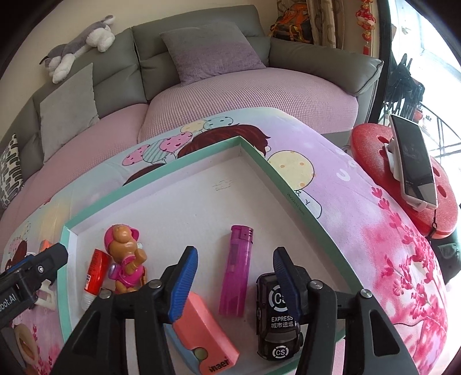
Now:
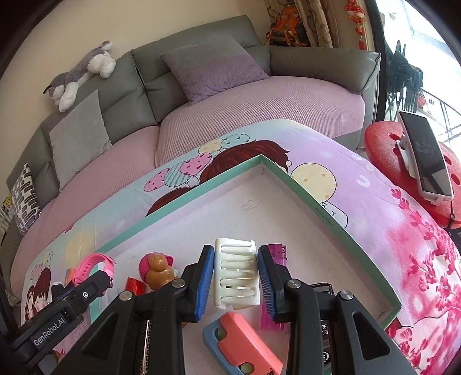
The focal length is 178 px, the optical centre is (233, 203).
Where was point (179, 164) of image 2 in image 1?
[160, 141]
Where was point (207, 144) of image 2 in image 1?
[190, 124]
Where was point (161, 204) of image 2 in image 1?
[134, 178]
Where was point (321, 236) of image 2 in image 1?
[291, 224]
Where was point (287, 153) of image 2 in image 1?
[267, 139]
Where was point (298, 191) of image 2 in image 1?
[272, 175]
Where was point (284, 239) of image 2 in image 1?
[252, 222]
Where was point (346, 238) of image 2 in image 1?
[318, 229]
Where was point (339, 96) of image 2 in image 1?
[333, 94]
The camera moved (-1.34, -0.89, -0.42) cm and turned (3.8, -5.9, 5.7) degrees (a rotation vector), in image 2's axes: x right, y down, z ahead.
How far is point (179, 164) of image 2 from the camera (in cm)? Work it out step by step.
In image 1: (160, 141)
Lens distortion: too large to triangulate
Depth by eye ~ 33.5 cm
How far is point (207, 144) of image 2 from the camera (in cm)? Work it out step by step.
In image 1: (190, 124)
Lens distortion: too large to triangulate
Depth by eye ~ 36.0 cm
